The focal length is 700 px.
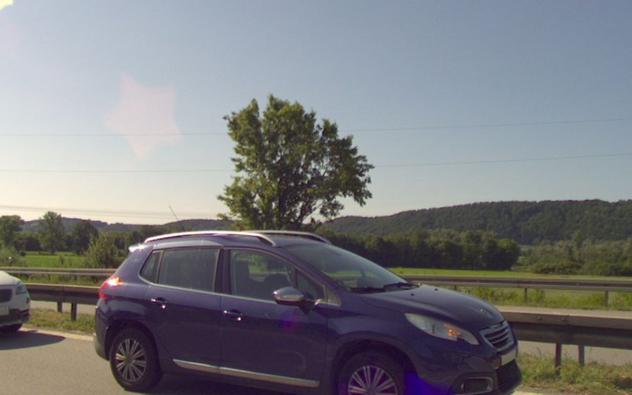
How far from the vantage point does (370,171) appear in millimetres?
31005

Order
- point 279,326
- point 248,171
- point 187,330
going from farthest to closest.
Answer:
point 248,171, point 187,330, point 279,326

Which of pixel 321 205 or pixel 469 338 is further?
pixel 321 205

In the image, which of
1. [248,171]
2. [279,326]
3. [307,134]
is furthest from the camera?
[248,171]

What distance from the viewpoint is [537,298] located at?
23932mm

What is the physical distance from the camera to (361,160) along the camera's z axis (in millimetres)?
30370

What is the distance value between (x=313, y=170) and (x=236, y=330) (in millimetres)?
27923

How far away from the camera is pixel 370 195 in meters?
30.4

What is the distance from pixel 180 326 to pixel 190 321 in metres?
0.14

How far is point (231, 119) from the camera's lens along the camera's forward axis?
105 ft

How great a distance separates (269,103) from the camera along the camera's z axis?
1258 inches

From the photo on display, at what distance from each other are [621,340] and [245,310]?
3.68 metres

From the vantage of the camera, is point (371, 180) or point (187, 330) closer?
point (187, 330)

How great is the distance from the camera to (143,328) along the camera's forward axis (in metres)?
6.60

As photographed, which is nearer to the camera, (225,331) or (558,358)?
(225,331)

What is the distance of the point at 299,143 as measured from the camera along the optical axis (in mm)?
30196

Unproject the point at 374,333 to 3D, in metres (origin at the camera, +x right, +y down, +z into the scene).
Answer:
(0.43, 0.99, 5.40)

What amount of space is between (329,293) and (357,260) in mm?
1572

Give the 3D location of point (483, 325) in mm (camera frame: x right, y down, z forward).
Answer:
(1240, 938, 5510)

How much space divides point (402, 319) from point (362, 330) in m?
0.33

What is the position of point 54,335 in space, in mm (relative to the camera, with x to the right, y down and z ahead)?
(-4139, 2125, 10563)

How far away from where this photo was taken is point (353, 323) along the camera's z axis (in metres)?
5.51

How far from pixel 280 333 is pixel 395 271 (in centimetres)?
159
